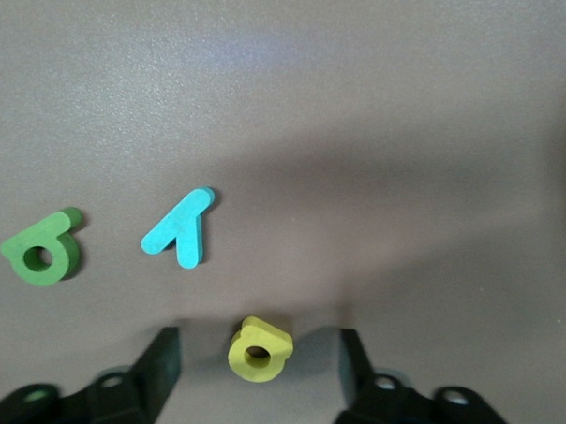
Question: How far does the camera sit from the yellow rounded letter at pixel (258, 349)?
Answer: about 16.1 centimetres

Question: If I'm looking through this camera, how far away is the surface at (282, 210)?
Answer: about 14.7 centimetres

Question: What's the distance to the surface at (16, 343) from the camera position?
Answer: about 16.1 centimetres

